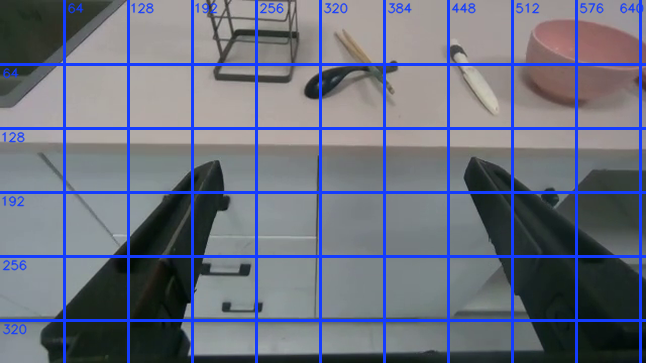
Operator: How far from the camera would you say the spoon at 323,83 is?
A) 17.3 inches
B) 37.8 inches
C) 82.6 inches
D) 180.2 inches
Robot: A
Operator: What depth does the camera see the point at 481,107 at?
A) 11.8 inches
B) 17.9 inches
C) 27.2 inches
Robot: B
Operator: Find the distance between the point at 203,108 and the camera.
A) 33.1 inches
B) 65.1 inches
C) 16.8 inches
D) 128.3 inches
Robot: C
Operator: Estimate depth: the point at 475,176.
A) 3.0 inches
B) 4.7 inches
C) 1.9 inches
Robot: B
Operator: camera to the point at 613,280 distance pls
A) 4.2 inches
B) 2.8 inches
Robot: B
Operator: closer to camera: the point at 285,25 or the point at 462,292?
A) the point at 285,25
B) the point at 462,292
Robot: A
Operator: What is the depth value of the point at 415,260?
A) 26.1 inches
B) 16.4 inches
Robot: A
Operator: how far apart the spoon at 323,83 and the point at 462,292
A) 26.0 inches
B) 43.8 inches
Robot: A
